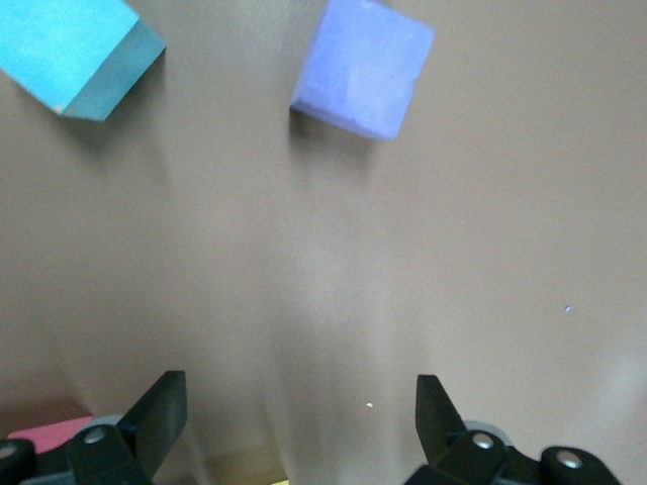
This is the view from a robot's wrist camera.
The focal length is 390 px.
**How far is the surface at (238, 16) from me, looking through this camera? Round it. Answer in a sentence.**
The camera is 9 inches from the surface at (238, 16).

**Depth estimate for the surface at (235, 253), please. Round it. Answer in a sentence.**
I'd estimate 11 inches.

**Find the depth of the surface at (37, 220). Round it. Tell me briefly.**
About 10 inches from the camera.

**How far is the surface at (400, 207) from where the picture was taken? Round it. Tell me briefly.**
Somewhere near 12 inches.

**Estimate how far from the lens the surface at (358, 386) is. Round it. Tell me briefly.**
13 inches from the camera.

